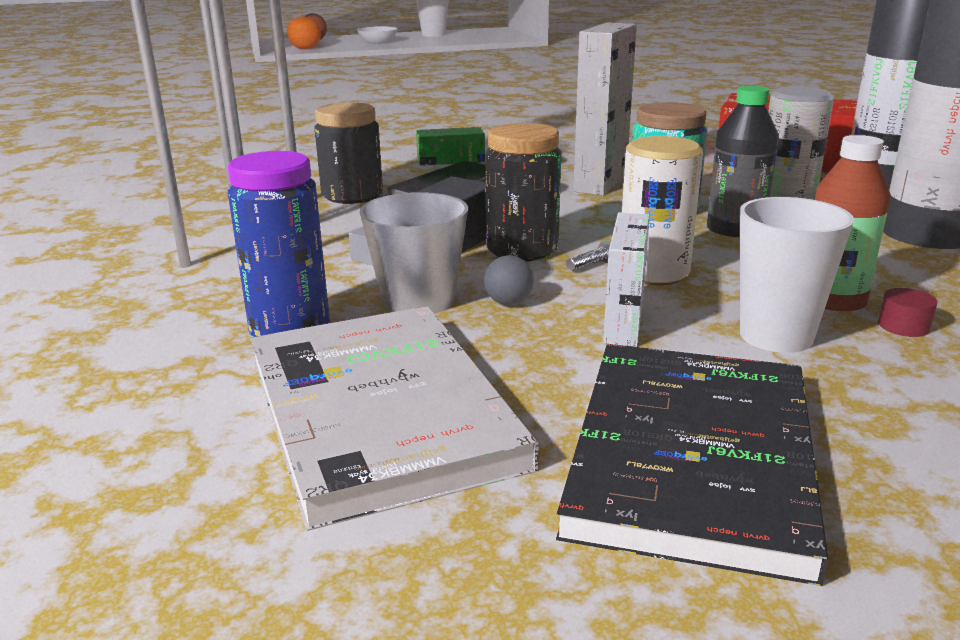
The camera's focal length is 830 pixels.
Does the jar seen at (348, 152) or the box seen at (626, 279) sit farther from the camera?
The jar sits farther back.
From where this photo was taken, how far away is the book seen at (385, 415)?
526 mm from the camera.
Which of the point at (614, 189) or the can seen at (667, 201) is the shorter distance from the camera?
It looks like the can seen at (667, 201) is nearer.
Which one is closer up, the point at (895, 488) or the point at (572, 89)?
Going with the point at (895, 488).
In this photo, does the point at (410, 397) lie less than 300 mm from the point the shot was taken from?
Nope.
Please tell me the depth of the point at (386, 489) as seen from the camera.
473 mm, roughly.
